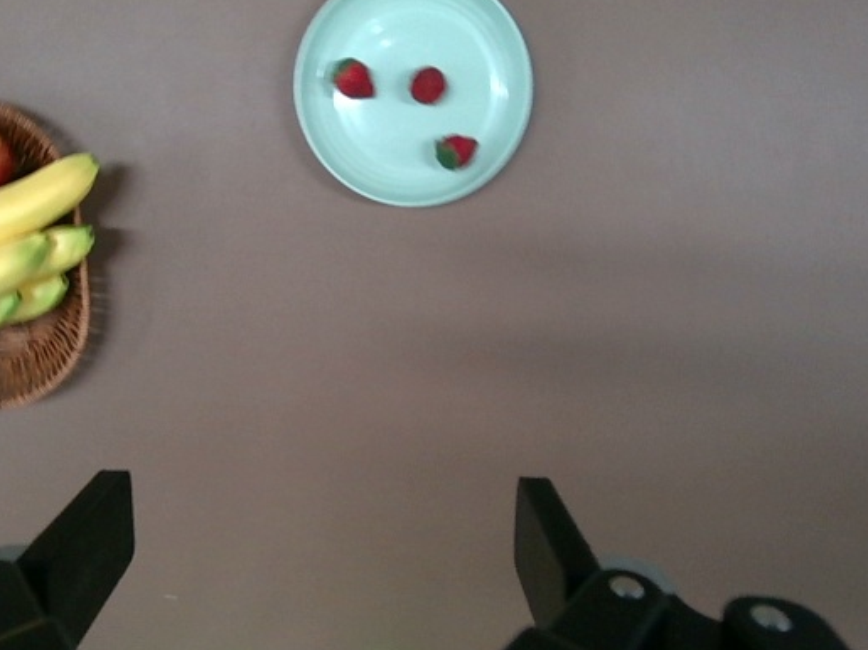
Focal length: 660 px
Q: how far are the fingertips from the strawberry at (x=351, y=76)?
439 millimeters
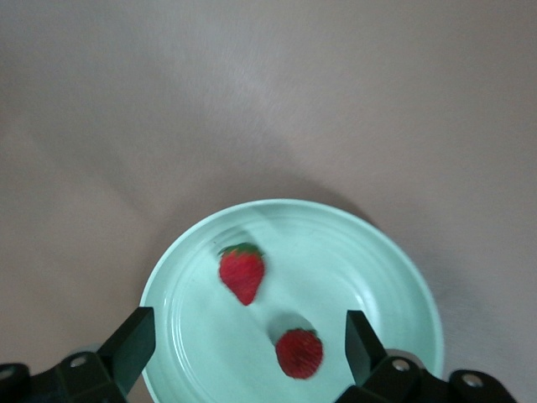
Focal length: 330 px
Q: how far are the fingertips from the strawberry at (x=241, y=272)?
56 millimeters
